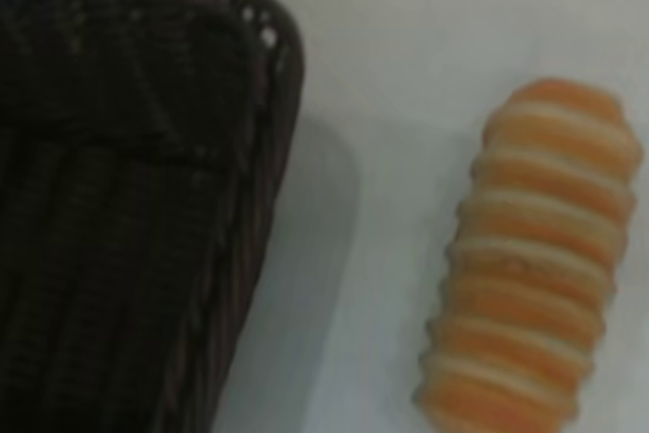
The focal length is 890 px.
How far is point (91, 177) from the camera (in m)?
0.377
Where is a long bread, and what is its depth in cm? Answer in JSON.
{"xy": [536, 267], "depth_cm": 31.6}
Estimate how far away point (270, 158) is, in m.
0.272
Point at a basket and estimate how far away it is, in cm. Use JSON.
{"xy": [227, 345], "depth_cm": 26.9}
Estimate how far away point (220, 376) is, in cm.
27.1
